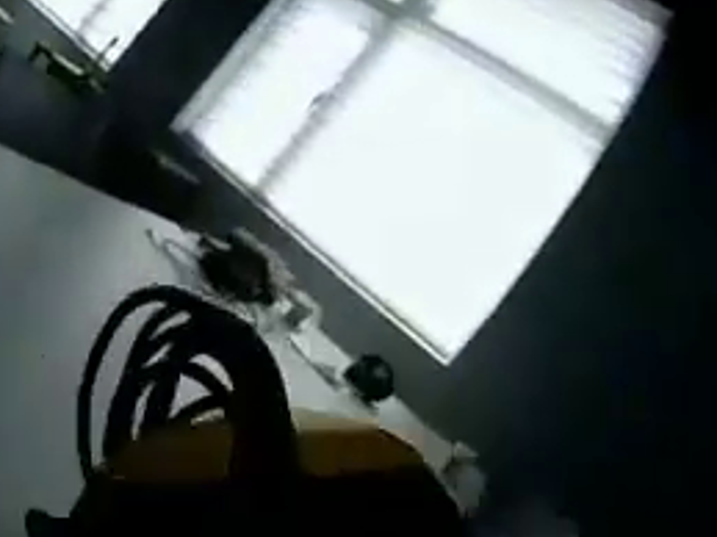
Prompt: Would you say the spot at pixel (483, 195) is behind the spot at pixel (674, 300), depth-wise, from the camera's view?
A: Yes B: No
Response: A: Yes

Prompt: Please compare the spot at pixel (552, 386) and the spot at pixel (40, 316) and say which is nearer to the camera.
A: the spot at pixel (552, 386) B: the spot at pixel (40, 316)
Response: B: the spot at pixel (40, 316)

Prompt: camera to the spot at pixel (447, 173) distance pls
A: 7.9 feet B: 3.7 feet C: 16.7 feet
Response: A: 7.9 feet

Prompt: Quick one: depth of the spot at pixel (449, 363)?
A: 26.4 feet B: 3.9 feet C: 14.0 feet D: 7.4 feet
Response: D: 7.4 feet

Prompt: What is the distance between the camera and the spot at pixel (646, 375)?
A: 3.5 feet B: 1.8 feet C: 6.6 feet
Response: C: 6.6 feet

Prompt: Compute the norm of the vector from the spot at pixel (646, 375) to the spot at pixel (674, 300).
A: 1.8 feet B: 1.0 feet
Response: B: 1.0 feet

